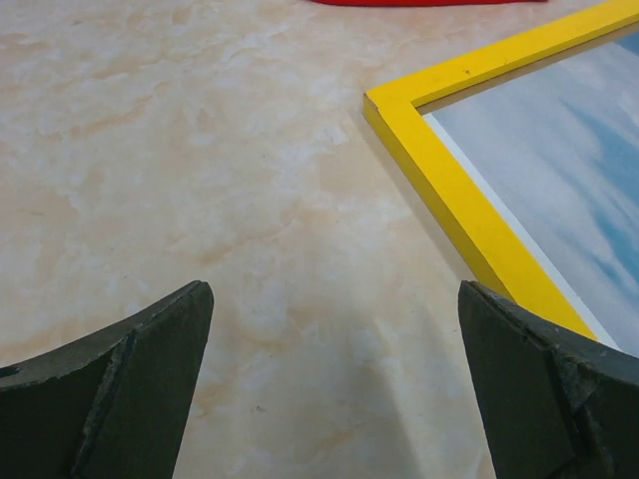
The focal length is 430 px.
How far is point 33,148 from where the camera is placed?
282mm

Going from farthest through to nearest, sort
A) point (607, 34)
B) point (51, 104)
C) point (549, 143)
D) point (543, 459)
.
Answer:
point (51, 104), point (607, 34), point (549, 143), point (543, 459)

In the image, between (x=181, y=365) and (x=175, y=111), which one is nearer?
(x=181, y=365)

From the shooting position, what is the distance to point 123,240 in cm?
24.0

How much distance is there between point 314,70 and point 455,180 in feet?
0.45

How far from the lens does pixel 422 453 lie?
17.4 centimetres

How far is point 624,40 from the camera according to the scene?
0.27 meters

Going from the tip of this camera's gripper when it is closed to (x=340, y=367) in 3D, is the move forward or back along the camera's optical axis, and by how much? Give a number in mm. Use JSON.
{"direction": "forward", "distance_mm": 46}

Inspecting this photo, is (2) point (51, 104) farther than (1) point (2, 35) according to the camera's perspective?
No

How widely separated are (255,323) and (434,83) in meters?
0.18

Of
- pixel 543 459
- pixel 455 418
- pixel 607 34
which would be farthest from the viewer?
pixel 607 34

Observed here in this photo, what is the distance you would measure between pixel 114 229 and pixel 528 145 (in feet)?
0.78

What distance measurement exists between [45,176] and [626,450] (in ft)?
1.00

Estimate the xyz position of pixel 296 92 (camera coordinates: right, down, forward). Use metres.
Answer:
(-0.016, -0.098, 0.287)

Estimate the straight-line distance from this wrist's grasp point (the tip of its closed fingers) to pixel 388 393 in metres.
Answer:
0.07

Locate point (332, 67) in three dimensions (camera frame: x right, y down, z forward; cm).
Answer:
(0.9, -11.9, 29.8)

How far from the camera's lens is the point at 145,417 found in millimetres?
99

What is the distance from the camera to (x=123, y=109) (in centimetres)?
29.3

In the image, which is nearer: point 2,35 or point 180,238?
point 180,238

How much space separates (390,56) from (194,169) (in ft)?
0.51

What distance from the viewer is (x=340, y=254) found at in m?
0.22

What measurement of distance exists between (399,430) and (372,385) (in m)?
0.02

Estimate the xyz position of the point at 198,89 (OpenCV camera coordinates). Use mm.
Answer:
(-83, -103, 297)

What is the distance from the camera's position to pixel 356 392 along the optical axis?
7.44 inches

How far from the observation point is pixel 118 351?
89 mm

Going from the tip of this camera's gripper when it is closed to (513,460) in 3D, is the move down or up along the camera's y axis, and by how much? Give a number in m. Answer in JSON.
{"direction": "down", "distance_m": 0.034}

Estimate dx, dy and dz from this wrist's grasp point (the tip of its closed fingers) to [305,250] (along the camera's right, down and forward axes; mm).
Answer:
(-12, -13, 77)
